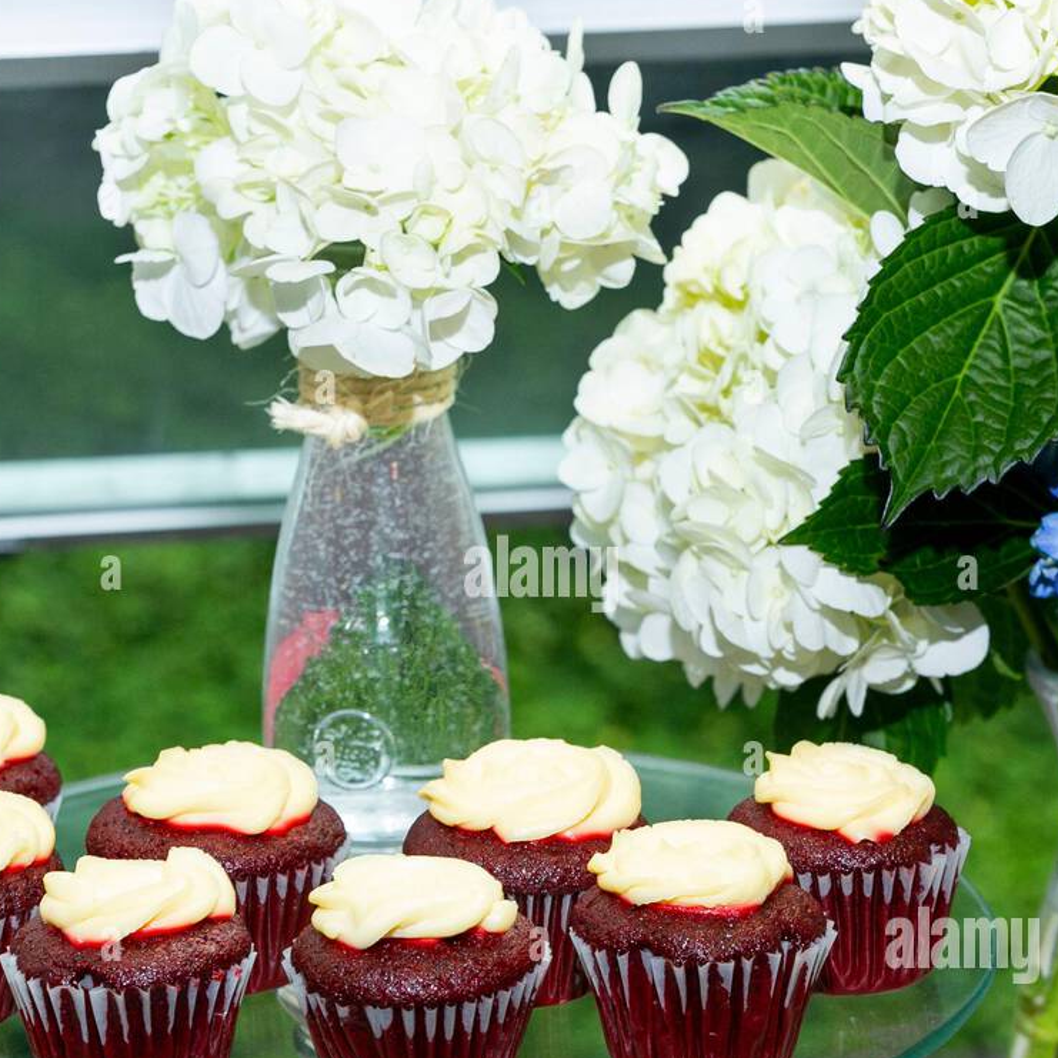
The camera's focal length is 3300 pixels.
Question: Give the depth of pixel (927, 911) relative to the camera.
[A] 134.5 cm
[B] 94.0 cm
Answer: B

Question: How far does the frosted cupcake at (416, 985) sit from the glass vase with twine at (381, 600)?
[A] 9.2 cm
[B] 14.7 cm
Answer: B

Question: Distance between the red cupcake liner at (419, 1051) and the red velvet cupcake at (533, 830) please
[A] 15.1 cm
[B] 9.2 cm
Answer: B

